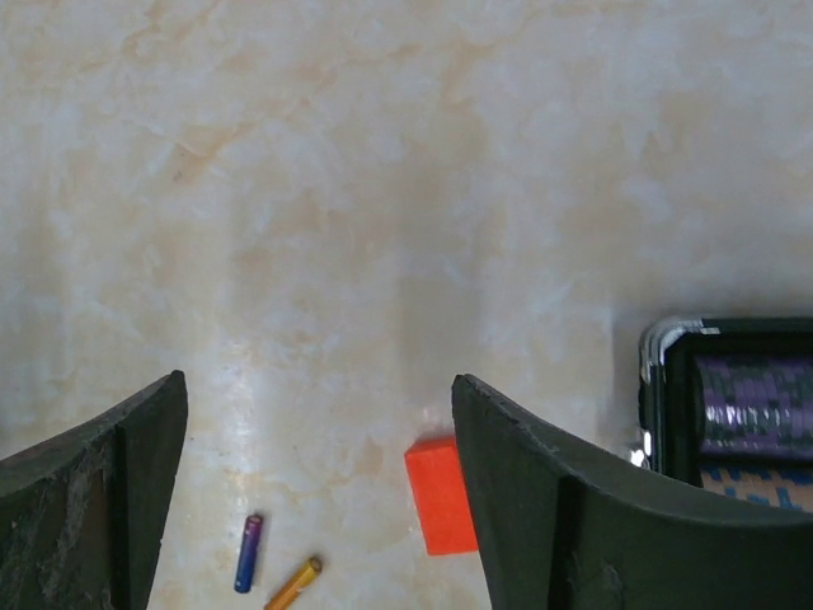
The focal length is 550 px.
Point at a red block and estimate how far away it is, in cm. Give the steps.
Location: (432, 458)
Endpoints: (428, 441), (452, 553)
Span in pixels = √((452 - 428)² + (553 - 441)²) = 115 px
Real span ≈ 5.2 cm
Depth = focal length × real span / span in pixels = 550 × 5.2 / 115 = 24.9 cm
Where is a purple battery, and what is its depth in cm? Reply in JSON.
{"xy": [252, 526], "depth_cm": 31.3}
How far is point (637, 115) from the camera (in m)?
0.256
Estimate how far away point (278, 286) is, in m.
0.316
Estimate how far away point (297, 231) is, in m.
0.313
